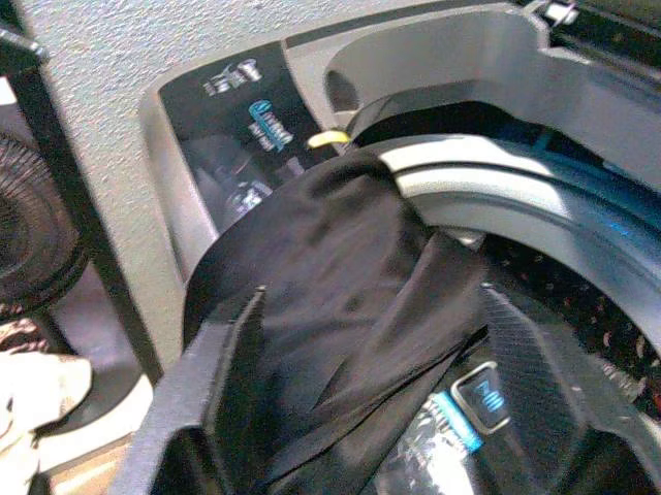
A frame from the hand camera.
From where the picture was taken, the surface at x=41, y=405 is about 77 cm away.
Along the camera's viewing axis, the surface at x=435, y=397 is 12 cm out.
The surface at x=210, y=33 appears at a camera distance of 43 cm.
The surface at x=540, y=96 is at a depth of 39 cm.
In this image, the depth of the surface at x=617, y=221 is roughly 40 cm.
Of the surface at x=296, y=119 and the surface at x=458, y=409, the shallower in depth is the surface at x=458, y=409.
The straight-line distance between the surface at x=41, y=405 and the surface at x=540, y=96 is 94 cm.
